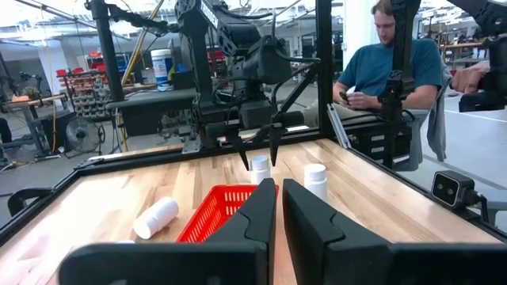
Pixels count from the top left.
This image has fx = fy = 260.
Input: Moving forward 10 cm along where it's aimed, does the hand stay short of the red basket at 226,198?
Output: yes
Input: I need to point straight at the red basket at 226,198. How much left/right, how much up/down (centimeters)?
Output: left by 6.2 cm, down by 18.1 cm
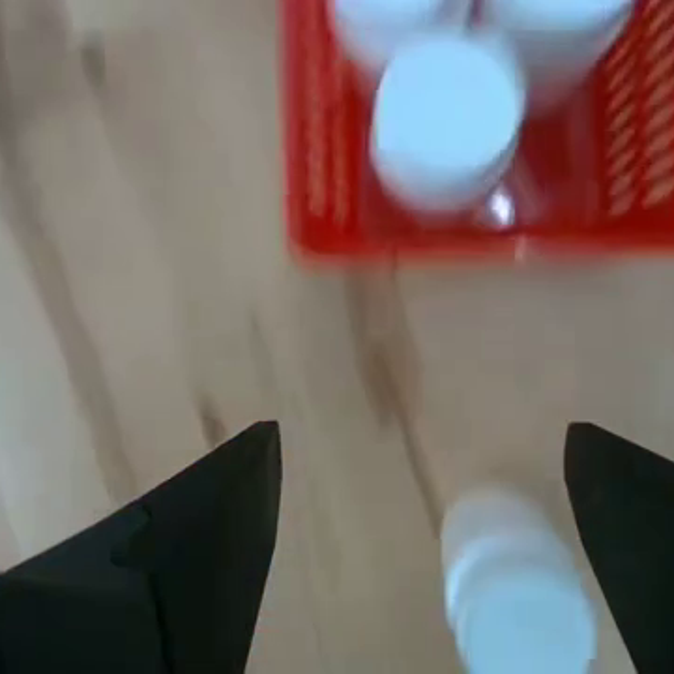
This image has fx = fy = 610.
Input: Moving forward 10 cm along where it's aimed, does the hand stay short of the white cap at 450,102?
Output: no
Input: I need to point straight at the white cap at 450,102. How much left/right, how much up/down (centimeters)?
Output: right by 0.9 cm, up by 6.0 cm
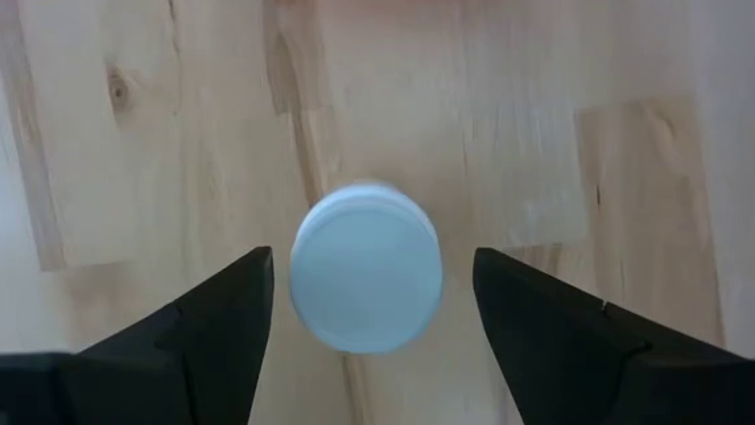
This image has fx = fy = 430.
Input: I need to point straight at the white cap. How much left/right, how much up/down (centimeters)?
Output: left by 0.3 cm, up by 0.9 cm
